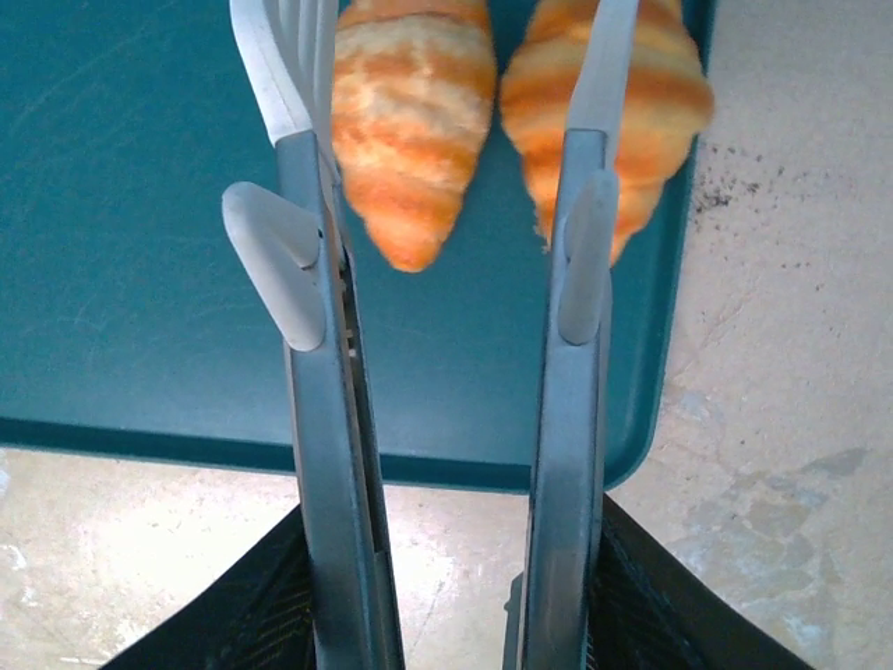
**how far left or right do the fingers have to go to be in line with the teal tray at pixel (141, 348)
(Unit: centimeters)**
left: 14.6 centimeters

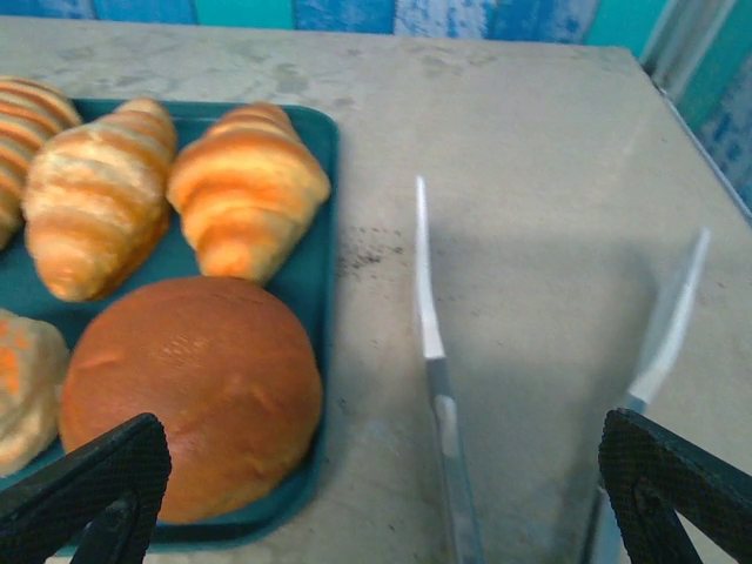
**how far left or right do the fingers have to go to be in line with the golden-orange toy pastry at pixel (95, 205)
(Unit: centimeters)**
left: 13.4 centimeters

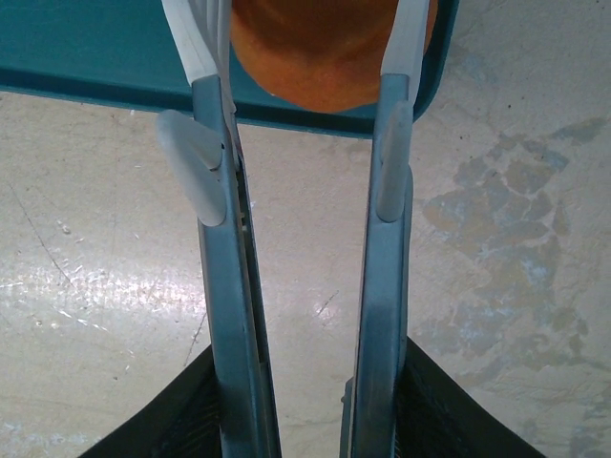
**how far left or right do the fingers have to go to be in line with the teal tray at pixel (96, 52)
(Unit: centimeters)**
left: 10.3 centimeters

